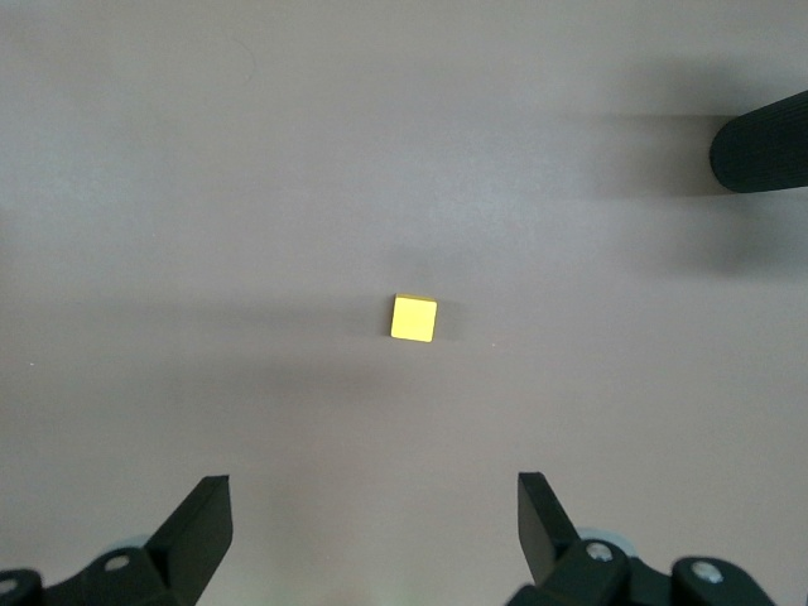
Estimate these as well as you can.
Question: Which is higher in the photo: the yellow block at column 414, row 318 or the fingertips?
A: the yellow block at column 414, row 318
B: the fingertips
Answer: A

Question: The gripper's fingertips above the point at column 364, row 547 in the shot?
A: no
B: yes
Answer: B

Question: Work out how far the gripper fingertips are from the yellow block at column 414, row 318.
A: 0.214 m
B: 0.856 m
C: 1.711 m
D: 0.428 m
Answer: D

